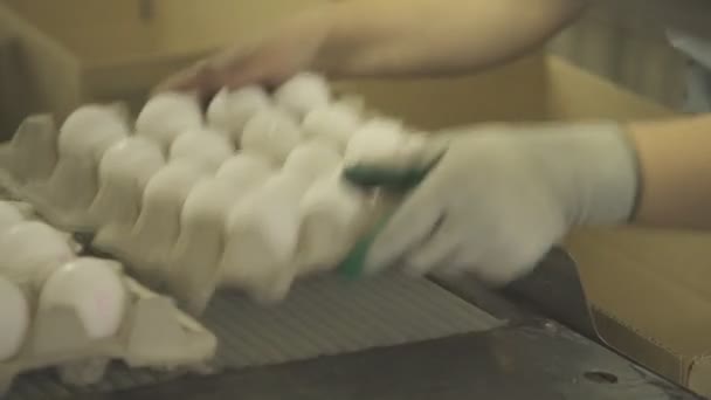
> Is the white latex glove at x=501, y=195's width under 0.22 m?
Yes
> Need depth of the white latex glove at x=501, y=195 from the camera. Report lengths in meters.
1.33 m
